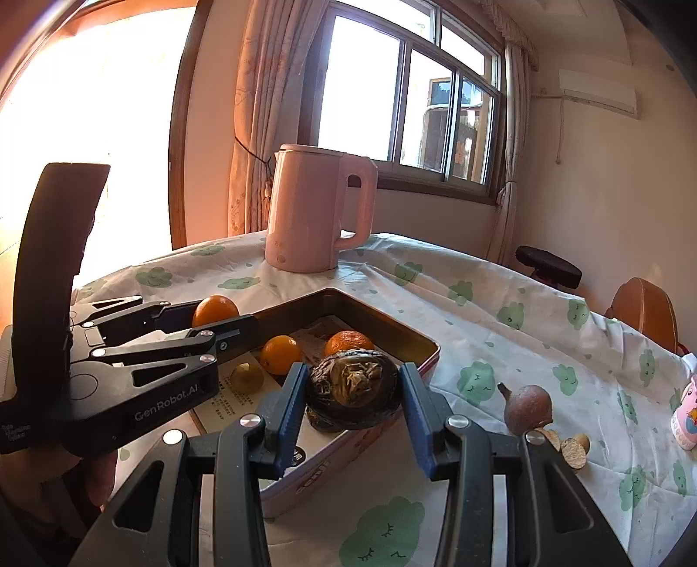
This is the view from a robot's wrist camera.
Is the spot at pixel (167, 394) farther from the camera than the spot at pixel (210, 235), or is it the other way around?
The spot at pixel (210, 235).
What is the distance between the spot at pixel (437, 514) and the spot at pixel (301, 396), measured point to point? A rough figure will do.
13 cm.
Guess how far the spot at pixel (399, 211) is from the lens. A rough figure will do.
150 cm.
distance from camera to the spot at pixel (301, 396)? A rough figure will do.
10 cm.
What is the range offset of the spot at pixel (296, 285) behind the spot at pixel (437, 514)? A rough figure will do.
28 cm.
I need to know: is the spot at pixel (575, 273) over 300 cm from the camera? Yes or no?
No.
